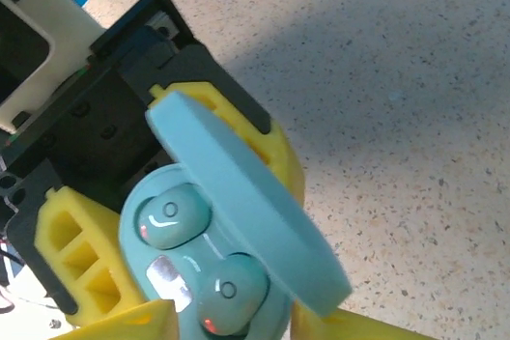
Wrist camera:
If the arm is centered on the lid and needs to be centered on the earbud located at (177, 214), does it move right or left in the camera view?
left
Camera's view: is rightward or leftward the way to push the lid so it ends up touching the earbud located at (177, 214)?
leftward
